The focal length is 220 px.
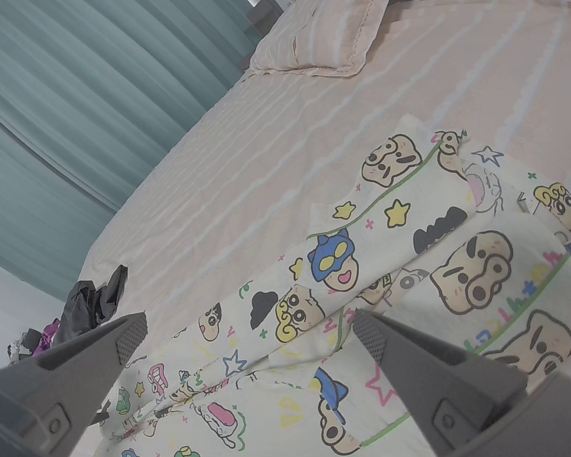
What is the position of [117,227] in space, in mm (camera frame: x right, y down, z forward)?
(-836, 9, 911)

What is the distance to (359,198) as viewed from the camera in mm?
200

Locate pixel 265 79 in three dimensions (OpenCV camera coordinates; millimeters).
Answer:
(-53, -506, 656)

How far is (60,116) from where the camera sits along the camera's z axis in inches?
33.81

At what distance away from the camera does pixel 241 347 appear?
18.2 centimetres

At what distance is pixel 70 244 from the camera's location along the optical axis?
1.374 metres

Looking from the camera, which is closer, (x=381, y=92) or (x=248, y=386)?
(x=248, y=386)

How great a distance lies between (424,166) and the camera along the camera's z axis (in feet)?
0.513

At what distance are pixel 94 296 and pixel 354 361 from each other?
27.04 inches

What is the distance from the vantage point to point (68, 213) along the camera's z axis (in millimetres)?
1236

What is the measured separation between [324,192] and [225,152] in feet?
1.150

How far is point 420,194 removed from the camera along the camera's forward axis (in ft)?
0.515

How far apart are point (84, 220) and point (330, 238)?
2.000 m

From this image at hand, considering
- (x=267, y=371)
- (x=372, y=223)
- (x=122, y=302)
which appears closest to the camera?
(x=267, y=371)

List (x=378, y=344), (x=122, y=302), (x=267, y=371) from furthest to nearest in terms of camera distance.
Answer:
1. (x=122, y=302)
2. (x=267, y=371)
3. (x=378, y=344)

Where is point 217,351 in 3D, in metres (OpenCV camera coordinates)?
(-0.068, 0.134, 0.214)

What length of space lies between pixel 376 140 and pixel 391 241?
5.59 inches

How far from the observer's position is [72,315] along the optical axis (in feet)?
1.341

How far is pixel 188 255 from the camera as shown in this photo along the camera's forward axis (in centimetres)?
35.2

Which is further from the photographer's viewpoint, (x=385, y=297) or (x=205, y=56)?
(x=205, y=56)

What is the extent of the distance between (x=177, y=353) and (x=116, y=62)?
158.6cm

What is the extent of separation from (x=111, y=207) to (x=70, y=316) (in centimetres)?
129.2

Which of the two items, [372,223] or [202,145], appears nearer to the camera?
[372,223]
